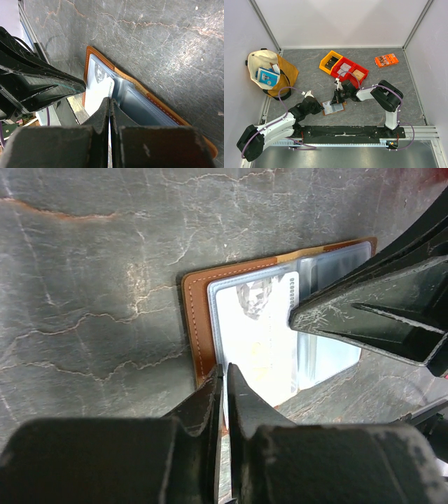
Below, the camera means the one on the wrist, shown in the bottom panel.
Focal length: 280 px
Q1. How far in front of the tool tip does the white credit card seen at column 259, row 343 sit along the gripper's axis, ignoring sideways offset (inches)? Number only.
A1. 0.8

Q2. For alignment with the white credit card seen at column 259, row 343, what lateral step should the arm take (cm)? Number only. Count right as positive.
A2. 2.1

